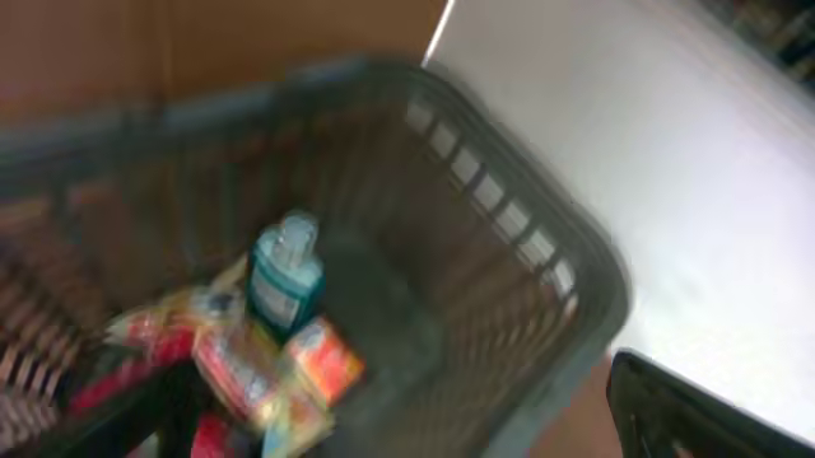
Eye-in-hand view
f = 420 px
Query: To grab the small orange packet located at x=329, y=360, do I steer left or right? Reply in plain English.
Result: Looks like left.
Query: how far sideways is the teal bottle located at x=283, y=276 from the tool tip
Give it in metres. Reply in plain English.
Result: 0.108 metres to the left.
Query: What is the remaining forward travel for the fingers to reach the teal bottle located at x=283, y=276 in metres? Reply in plain English.
Result: The teal bottle located at x=283, y=276: 0.231 metres.
Query: What's the approach-axis offset to the small orange packet located at x=329, y=360 from the fingertips in metres? Reply in plain English.
Result: About 0.255 metres.
